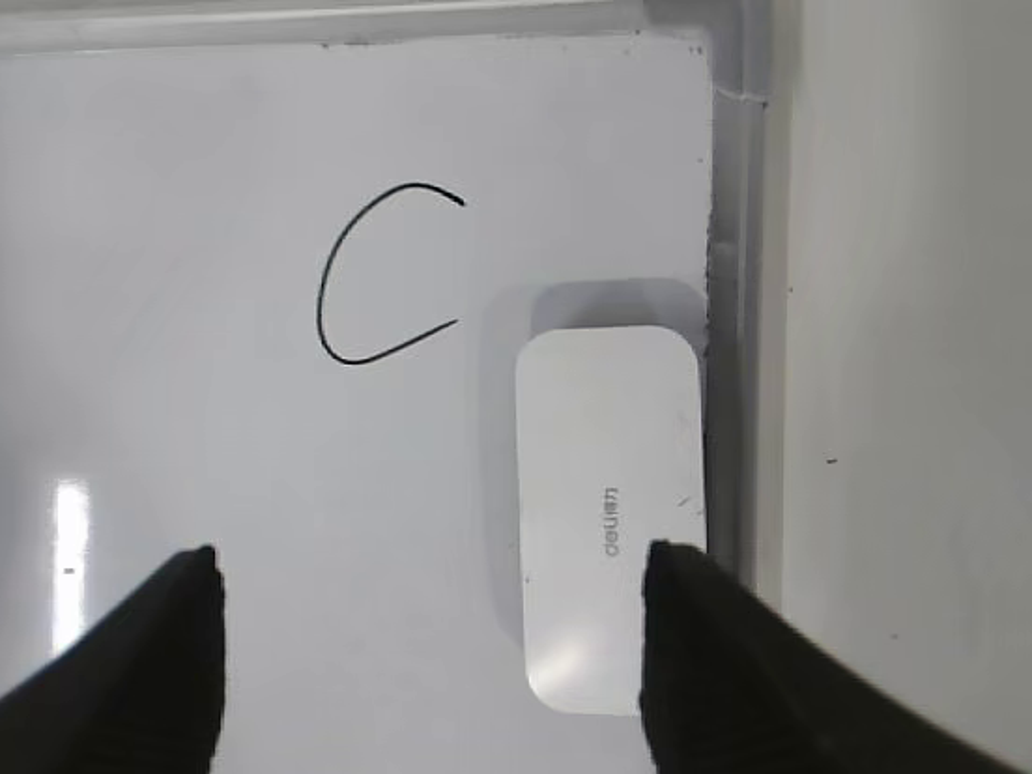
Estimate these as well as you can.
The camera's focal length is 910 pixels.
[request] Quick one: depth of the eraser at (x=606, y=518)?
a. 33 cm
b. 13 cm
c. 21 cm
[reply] a
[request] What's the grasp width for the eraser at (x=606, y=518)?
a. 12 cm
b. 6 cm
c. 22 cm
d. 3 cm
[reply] b
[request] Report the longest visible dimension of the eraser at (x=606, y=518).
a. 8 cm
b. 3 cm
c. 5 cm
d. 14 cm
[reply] d
